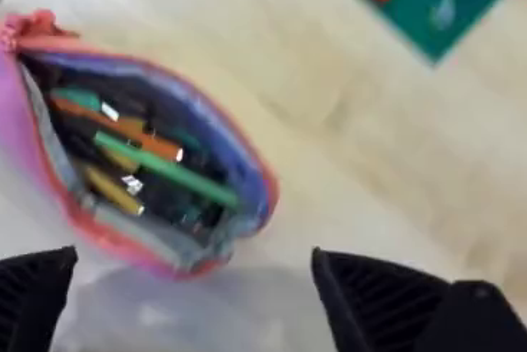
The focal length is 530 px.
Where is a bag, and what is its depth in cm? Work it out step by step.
Location: (17, 45)
Edge pixels: (3, 22), (232, 252)
Size in pixels = √((232 − 3)² + (252 − 22)²) = 325 px
True size ≈ 19.6 cm
Depth = focal length × true size ÷ size in pixels = 530 × 19.6 ÷ 325 = 32.0 cm
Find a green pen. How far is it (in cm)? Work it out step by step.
Location: (216, 191)
Edge pixels: (97, 135), (238, 202)
Size in pixels = √((238 − 97)² + (202 − 135)²) = 156 px
True size ≈ 10.4 cm
Depth = focal length × true size ÷ size in pixels = 530 × 10.4 ÷ 156 = 35.3 cm
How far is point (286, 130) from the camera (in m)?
0.397
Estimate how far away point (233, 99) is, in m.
0.397
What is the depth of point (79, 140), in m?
0.343
